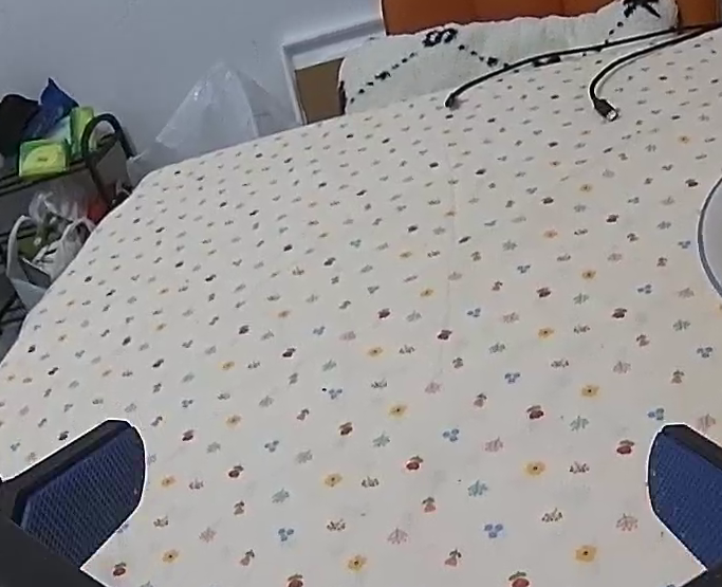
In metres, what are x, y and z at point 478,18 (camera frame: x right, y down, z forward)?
(0.164, -0.387, 1.061)

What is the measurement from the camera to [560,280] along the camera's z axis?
40.6 centimetres

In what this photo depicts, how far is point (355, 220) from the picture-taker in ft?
1.760

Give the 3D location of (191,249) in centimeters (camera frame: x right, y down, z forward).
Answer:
(-12.7, -3.3, 58.7)

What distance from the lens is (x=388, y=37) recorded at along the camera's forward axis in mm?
1064

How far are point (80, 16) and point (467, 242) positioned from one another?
178.3 cm

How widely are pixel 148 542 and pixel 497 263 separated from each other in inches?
9.35

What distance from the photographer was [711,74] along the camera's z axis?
0.549 metres

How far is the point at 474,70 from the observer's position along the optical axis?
0.977 metres

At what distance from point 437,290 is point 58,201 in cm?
176.7

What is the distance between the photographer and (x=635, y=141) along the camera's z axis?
1.623ft

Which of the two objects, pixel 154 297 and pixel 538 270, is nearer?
pixel 538 270

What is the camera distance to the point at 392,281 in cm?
45.9

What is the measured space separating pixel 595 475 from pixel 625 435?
0.075 ft

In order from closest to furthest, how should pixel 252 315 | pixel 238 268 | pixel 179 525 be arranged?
1. pixel 179 525
2. pixel 252 315
3. pixel 238 268

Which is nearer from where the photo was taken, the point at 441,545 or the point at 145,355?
the point at 441,545

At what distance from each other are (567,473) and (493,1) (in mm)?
890

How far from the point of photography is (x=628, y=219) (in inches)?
17.03

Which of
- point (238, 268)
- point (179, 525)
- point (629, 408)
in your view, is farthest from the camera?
point (238, 268)

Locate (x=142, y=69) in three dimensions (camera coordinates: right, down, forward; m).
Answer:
(-0.581, -0.583, 1.972)

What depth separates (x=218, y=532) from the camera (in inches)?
13.29

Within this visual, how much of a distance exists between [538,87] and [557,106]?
53 mm

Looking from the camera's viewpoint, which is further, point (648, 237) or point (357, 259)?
point (357, 259)
